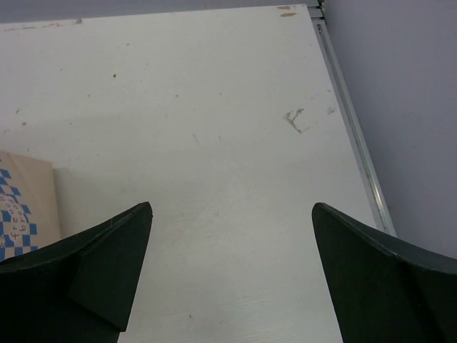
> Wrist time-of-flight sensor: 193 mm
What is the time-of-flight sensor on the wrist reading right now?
193 mm
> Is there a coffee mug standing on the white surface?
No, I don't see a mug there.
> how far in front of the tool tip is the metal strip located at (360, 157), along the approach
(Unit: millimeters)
Something like 256 mm.
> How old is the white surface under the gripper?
I can't tell its age from a photo.
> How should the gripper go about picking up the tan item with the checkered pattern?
Gently, without squeezing hard.
